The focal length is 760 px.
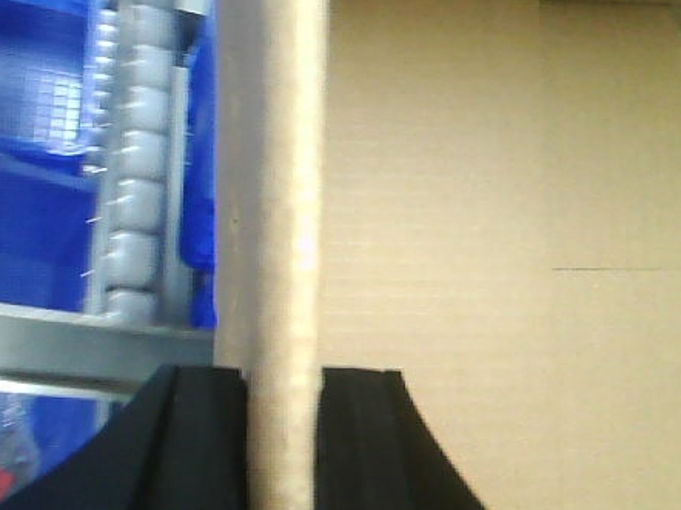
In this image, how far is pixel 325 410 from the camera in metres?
0.10

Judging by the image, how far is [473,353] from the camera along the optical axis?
32.1 cm

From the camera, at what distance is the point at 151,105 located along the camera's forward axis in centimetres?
51.4

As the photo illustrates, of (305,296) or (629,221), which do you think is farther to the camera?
(629,221)

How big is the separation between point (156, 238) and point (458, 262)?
0.20 meters

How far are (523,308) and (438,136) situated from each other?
0.266 feet

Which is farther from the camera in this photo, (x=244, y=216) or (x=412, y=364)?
(x=412, y=364)

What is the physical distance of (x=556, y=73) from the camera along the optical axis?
347 millimetres

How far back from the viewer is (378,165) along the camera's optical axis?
32.0 cm

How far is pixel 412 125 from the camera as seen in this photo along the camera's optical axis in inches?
12.85

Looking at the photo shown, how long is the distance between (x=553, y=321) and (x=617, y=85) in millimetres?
110

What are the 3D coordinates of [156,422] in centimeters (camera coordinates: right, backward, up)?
(-2.3, -9.4, -2.1)

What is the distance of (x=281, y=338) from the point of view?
0.10 m

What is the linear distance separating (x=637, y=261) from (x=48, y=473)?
1.014 ft

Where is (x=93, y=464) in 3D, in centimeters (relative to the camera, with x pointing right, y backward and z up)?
(-2.8, -8.3, -2.4)

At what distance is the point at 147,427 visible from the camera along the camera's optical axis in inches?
3.64

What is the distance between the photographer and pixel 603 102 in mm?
351

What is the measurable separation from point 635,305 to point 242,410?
277 millimetres

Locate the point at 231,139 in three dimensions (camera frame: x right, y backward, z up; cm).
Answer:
(-1.7, -12.1, 1.9)

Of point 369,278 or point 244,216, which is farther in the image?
point 369,278
